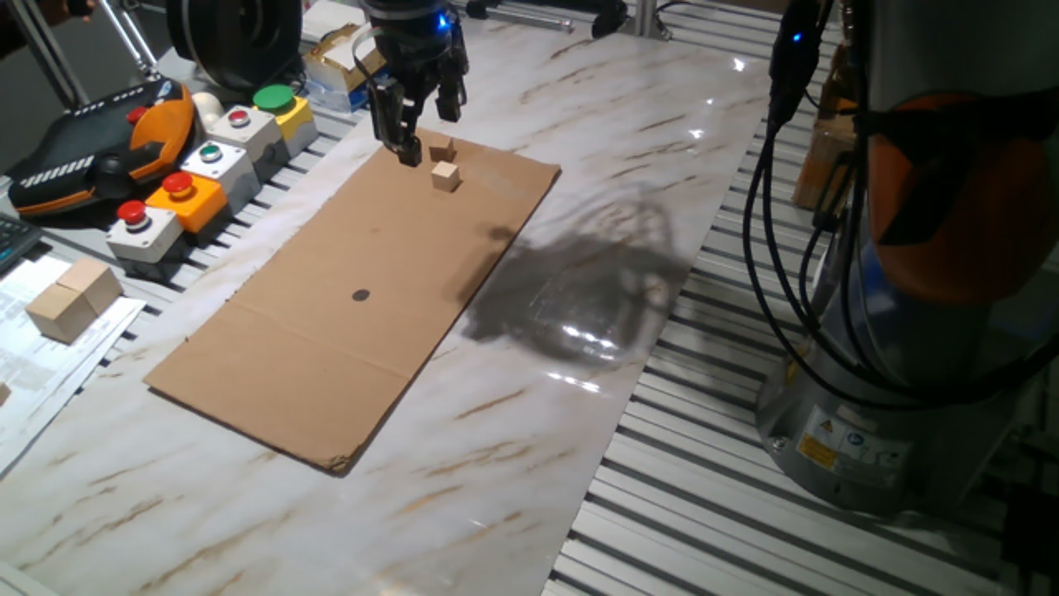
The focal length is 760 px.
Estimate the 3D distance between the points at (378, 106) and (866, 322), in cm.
50.0
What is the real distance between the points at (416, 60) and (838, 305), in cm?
45.9
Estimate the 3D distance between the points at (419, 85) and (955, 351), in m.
0.555
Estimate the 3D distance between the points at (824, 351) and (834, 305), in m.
0.043
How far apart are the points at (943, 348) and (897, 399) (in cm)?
5.8
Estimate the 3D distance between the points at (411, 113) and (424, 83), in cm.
3.3
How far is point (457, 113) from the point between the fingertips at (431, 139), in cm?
4.6
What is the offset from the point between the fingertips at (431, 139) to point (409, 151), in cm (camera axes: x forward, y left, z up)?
-4.5, 1.7, -2.2
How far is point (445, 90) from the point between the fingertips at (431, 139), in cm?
5.7
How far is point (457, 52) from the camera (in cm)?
82.1
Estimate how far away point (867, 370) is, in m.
0.669
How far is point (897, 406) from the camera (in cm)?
67.2
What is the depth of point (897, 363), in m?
0.659
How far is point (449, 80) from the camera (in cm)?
81.3
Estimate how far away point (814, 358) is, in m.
0.711
